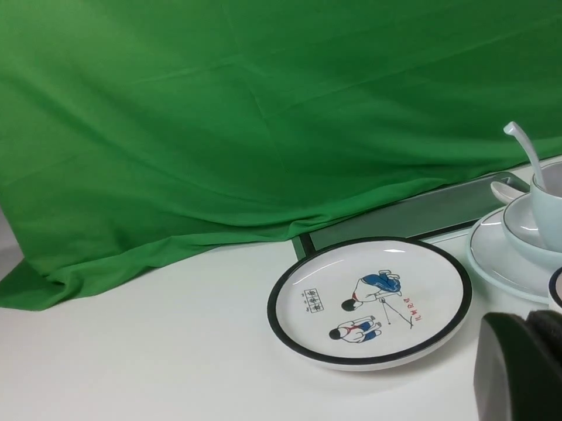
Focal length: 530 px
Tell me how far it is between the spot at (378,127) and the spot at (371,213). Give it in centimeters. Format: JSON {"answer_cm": 11}
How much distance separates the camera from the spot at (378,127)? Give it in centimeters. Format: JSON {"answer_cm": 65}
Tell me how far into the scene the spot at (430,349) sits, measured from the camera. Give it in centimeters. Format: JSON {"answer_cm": 41}
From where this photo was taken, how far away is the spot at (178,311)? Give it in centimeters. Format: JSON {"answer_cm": 57}
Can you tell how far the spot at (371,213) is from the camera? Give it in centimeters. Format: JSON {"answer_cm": 66}
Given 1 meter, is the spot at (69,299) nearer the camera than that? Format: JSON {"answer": true}
